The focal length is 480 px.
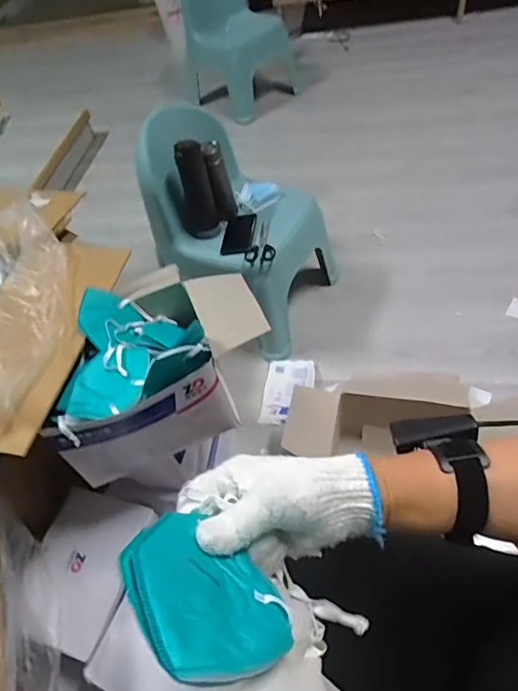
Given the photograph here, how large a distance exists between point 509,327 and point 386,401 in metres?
0.55

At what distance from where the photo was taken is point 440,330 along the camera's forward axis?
133.2cm

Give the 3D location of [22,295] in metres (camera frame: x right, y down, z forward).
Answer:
(-0.391, -0.083, 0.796)

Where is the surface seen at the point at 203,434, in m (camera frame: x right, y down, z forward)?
(-0.099, 0.158, 0.853)

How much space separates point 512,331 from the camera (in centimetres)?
132.6

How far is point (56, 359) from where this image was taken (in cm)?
71.3

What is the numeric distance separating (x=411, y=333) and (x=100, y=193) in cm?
154.5

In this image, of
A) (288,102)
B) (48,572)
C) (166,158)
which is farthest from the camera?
(288,102)

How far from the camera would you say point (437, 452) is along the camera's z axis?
369mm

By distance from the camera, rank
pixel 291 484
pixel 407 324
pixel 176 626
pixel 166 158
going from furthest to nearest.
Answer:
pixel 407 324, pixel 166 158, pixel 291 484, pixel 176 626

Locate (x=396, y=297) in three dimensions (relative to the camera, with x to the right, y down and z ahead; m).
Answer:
(0.413, -0.143, 1.447)

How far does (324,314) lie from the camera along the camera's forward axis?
1451 millimetres

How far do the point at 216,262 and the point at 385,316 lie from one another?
536mm

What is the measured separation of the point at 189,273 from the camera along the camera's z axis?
131.4cm

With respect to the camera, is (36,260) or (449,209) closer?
(36,260)

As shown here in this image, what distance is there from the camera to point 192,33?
7.153 ft

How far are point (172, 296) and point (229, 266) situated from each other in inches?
15.50

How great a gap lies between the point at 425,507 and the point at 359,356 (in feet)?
3.38

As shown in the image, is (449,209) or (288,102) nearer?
(449,209)

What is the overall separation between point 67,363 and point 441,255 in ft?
4.16

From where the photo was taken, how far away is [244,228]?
4.316ft

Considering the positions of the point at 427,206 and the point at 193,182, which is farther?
the point at 427,206

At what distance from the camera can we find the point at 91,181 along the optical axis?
2.19 meters
